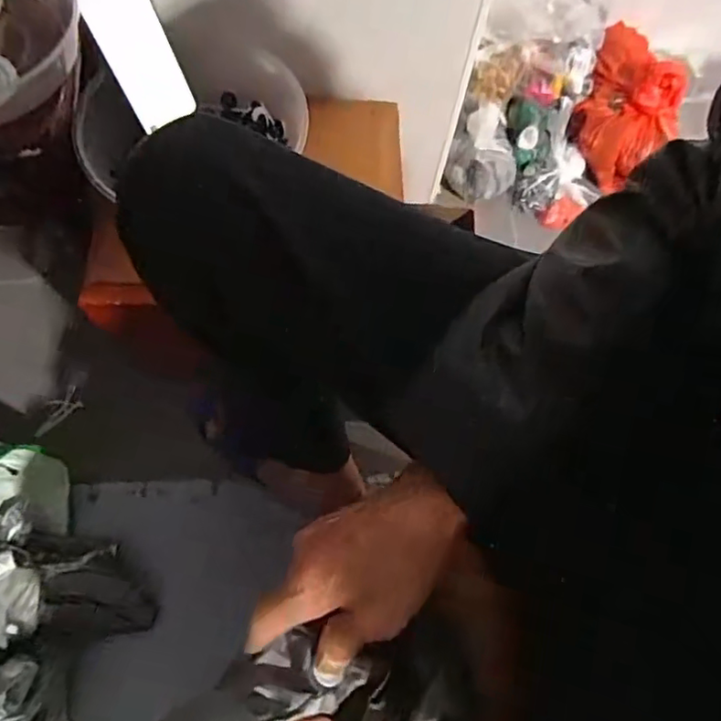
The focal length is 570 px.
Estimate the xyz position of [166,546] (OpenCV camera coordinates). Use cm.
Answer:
(-26.2, 25.1, 76.1)

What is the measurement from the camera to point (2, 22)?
53.5 centimetres

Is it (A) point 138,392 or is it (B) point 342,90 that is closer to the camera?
(B) point 342,90

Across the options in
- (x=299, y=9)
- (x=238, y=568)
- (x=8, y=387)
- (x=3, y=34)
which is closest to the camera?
(x=3, y=34)

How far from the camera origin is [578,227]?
350mm

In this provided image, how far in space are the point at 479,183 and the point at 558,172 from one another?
0.132m

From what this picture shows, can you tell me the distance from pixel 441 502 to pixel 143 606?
0.574m

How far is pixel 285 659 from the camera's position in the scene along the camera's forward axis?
0.351 metres

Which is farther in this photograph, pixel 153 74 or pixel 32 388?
pixel 32 388

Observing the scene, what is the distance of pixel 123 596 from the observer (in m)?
0.714

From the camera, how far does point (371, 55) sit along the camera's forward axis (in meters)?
0.675

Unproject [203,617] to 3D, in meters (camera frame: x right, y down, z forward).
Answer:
(-0.208, 0.339, 0.743)

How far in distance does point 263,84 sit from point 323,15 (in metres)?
0.097

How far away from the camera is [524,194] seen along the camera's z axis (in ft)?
3.140

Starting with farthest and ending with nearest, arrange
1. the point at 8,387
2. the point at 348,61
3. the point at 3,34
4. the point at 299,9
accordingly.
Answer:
the point at 8,387
the point at 348,61
the point at 299,9
the point at 3,34

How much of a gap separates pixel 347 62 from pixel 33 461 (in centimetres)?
63.7

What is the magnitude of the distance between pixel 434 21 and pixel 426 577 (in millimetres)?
599

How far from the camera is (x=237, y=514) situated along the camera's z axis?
806 millimetres

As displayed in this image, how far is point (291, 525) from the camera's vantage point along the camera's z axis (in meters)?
0.815

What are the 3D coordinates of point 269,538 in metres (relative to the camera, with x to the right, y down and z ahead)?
(-0.130, 0.253, 0.800)

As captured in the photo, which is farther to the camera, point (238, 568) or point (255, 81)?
point (238, 568)

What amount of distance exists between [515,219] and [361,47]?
41.8 cm

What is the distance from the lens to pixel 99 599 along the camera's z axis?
702 millimetres
